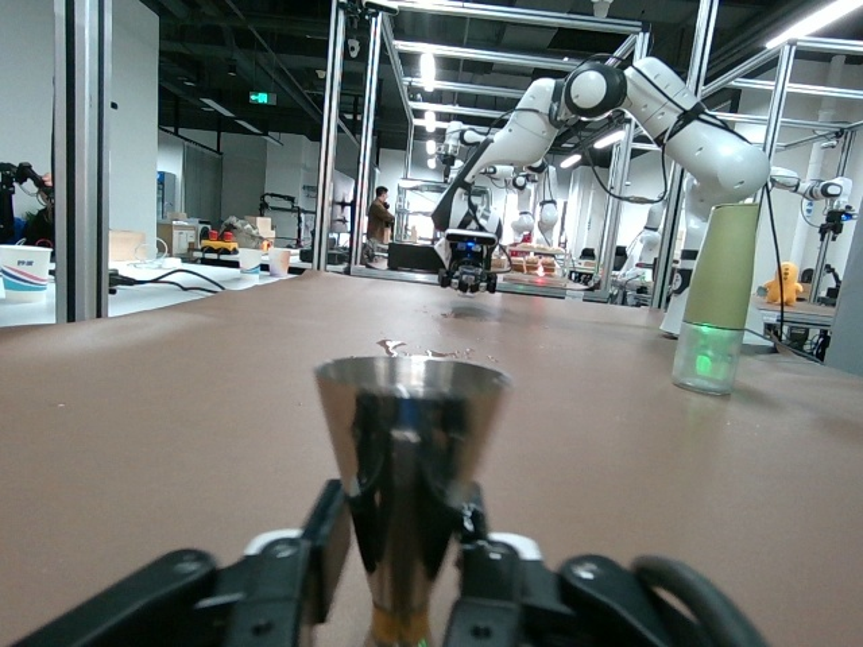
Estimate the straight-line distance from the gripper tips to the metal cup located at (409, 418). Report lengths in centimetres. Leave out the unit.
7.5
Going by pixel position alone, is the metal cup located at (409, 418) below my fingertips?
no
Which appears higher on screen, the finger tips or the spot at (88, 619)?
the finger tips
